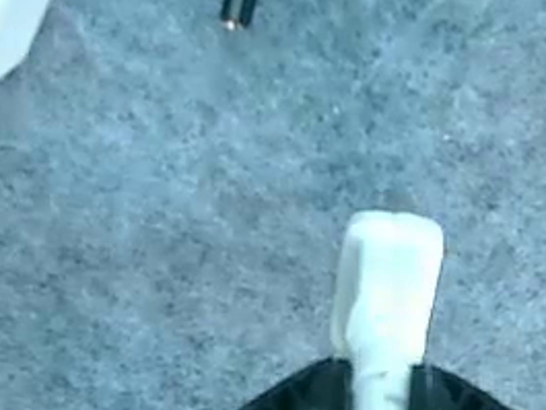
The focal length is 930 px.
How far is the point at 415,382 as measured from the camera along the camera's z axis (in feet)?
0.425

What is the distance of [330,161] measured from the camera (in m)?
0.156

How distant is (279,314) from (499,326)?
3.9 centimetres

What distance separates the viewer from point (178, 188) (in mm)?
162

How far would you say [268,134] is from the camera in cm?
15.7

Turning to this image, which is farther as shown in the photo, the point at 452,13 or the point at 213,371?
the point at 213,371

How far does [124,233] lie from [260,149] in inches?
1.12

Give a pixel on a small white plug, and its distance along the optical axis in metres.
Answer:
(386, 297), 0.138 metres

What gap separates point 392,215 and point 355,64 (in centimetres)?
2.5

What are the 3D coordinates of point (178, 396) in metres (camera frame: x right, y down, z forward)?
(-0.017, 0.035, 0.176)

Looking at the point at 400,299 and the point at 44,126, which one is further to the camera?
the point at 44,126

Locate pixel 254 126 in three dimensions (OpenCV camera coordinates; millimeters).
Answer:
(-3, -13, 157)

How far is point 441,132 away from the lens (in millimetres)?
152

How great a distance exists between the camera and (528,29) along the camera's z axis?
14.4cm

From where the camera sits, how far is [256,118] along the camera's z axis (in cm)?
15.6

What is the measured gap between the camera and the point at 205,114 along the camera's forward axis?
0.158m
